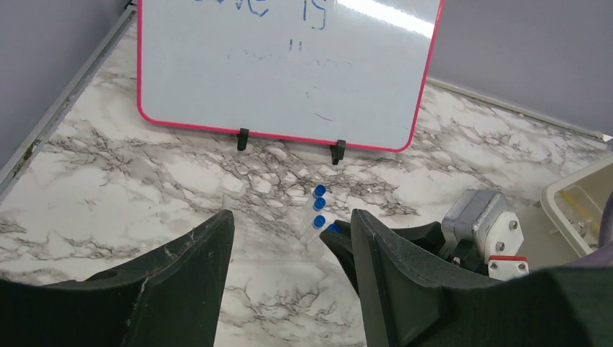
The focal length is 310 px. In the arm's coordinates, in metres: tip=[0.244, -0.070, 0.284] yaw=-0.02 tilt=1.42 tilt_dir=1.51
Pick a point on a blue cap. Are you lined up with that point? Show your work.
Blue cap: at (320, 220)
Going straight down, the gripper lands at: (241, 307)
Gap right in the picture ≈ 0.074 m
Gap up in the picture ≈ 0.086 m
Picture right, in the arm's axes = (cos(yaw), sin(yaw)) = (cos(-0.02), sin(-0.02)) = (1.000, -0.020)
Picture up, in the arm's axes = (-sin(yaw), cos(yaw)) = (0.020, 1.000)
Move = gap right × picture right + gap up × picture up = 0.074 × (1.000, -0.020) + 0.086 × (0.020, 1.000) = (0.076, 0.085) m
Goal = tip + move = (0.244, -0.070) + (0.076, 0.085) = (0.320, 0.015) m
Length of the move = √(0.076² + 0.085²) = 0.114 m
Lined up (within 0.02 m)? 0.114 ≥ 0.02, so no
